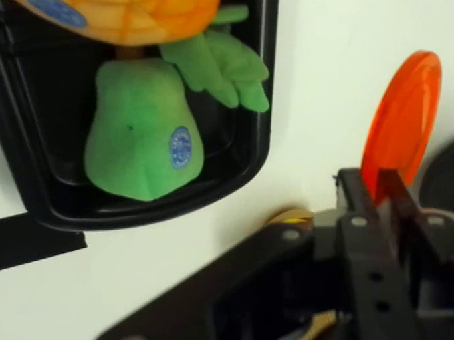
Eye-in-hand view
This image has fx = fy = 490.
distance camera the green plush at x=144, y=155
About 24.8 cm.
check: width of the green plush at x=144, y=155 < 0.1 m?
Yes.
